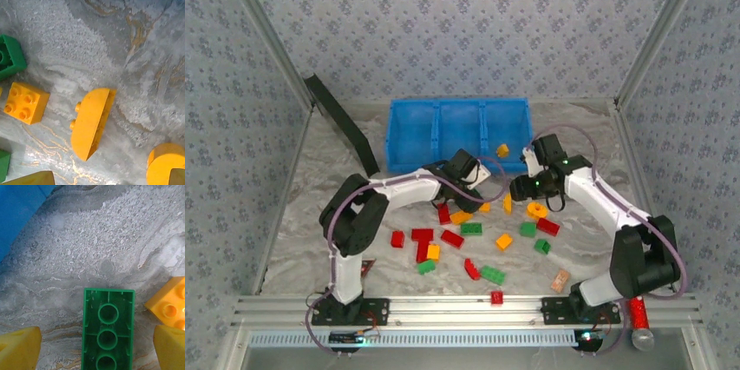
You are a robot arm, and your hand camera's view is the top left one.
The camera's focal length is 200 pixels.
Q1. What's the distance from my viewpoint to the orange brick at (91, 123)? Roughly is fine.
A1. 16 cm

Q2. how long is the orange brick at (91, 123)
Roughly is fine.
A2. 6 cm

